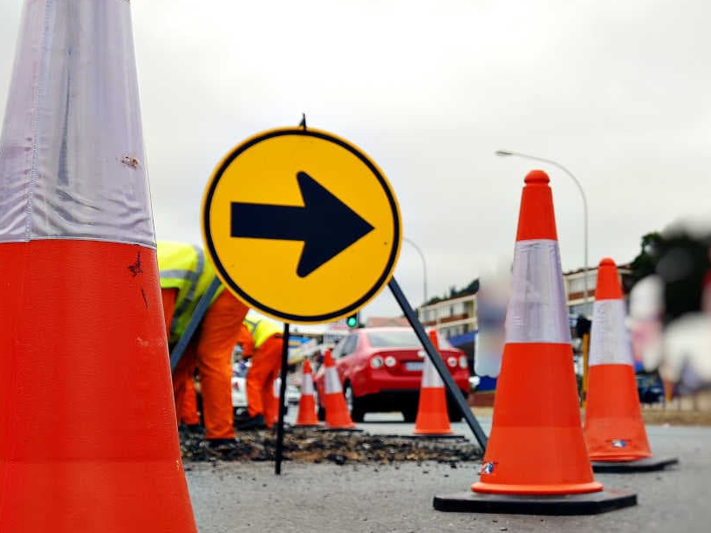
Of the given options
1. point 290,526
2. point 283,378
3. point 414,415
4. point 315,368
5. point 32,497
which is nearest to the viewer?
point 32,497

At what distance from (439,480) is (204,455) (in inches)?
102

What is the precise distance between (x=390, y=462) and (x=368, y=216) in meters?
4.04

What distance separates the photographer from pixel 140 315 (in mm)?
3342

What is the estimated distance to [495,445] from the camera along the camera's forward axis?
6.78 meters

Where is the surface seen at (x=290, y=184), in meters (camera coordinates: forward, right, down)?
(6.41, -0.32, -0.40)

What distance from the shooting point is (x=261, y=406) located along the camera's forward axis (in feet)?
58.7

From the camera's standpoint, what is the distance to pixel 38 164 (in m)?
3.27

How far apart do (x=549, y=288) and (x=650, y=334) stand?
206 inches

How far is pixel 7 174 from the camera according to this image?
10.9 feet

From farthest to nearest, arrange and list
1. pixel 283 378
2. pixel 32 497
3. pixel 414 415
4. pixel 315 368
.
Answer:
pixel 315 368
pixel 414 415
pixel 283 378
pixel 32 497

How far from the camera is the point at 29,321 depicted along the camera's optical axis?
3.24 metres

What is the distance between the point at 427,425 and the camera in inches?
605

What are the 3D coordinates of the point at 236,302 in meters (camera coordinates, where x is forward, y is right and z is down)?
(11.44, -1.02, 0.31)

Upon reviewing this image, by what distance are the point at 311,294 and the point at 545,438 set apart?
4.69ft

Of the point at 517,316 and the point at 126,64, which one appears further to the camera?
the point at 517,316

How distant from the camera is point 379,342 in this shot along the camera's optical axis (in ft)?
67.7

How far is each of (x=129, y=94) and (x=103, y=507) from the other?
105cm

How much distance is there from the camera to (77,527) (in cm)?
304

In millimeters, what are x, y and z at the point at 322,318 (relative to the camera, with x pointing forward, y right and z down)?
(6410, -159, 256)

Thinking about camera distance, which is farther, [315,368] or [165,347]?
[315,368]

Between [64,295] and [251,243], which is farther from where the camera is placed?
[251,243]

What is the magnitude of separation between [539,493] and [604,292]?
3.64 m
